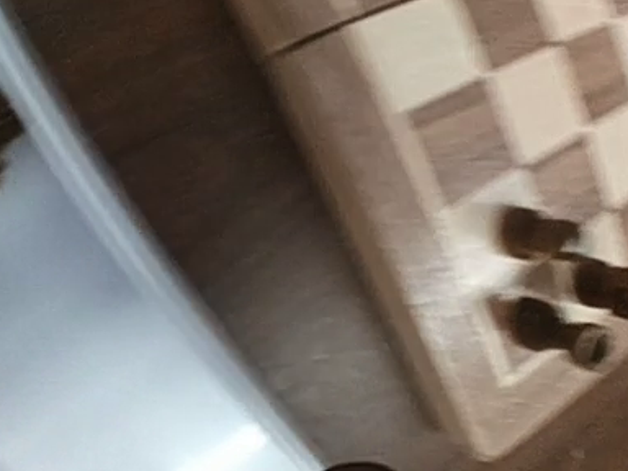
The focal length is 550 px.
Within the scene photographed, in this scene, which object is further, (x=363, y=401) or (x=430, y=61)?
(x=363, y=401)

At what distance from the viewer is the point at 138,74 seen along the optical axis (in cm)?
14.7

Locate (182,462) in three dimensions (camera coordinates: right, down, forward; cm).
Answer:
(-4.2, 6.9, 15.7)

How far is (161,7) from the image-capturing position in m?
0.146

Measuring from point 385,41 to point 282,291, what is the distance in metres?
0.078

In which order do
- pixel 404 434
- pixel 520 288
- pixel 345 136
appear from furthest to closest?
pixel 404 434
pixel 520 288
pixel 345 136

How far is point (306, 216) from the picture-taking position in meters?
0.165

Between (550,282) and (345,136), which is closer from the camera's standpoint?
(345,136)

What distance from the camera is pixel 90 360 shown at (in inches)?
5.79

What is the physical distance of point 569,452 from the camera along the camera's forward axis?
0.690 ft

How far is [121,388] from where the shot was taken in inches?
5.92

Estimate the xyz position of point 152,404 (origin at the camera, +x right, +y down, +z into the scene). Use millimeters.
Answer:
(-49, 49, 154)

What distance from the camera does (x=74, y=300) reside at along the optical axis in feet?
0.475

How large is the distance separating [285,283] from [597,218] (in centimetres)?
10.6

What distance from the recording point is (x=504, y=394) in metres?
0.164

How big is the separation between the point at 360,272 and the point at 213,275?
4.6cm

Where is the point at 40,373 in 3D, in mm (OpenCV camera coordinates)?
(-80, 38, 143)

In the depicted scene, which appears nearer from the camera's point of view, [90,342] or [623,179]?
[90,342]

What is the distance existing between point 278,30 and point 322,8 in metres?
0.013

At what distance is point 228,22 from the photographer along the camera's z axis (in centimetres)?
15.2

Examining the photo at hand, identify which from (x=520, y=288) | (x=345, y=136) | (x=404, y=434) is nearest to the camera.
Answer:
(x=345, y=136)

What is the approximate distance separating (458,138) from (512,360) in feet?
0.238

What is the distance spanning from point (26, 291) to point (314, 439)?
0.102 m
